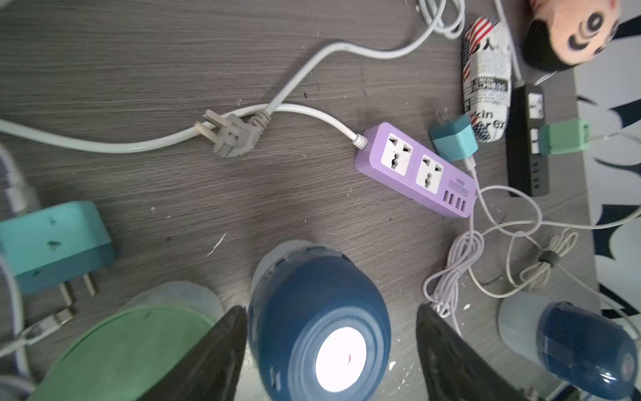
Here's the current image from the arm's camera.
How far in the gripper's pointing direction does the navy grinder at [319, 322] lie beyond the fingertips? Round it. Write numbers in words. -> One centimetre
